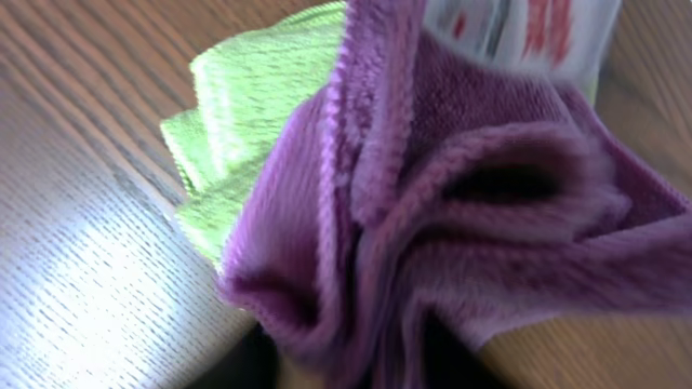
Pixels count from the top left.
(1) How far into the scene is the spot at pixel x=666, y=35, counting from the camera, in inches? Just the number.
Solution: 9.3
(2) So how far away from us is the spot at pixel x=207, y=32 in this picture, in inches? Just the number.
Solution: 7.4
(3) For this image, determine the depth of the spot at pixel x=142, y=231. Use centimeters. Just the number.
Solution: 19.3
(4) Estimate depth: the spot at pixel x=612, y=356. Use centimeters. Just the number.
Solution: 26.1
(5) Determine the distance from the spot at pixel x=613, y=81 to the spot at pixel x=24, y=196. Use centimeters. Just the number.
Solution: 36.0
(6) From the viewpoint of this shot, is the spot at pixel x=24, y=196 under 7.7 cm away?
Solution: No
